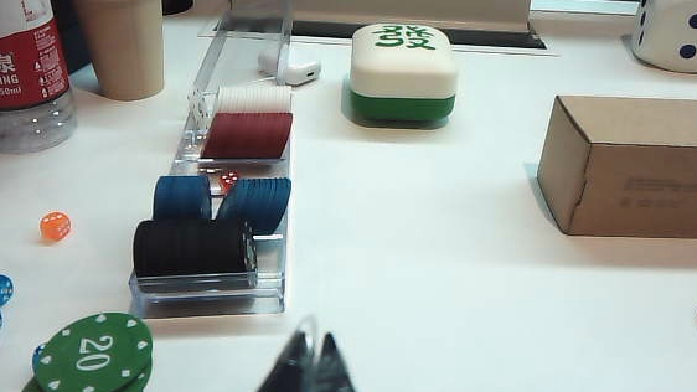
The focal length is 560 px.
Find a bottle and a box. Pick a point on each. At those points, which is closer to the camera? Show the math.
Bottle: pixel (13, 63), depth ≈ 37.2 cm
Box: pixel (633, 166), depth ≈ 33.1 cm
Comparison: 33.1 < 37.2
Answer: box
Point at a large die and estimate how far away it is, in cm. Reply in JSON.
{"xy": [687, 20], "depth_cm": 56.3}
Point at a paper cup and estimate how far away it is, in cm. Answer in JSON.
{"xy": [117, 1], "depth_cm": 43.2}
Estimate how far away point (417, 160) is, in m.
0.422
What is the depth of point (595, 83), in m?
0.556
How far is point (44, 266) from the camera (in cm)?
31.3
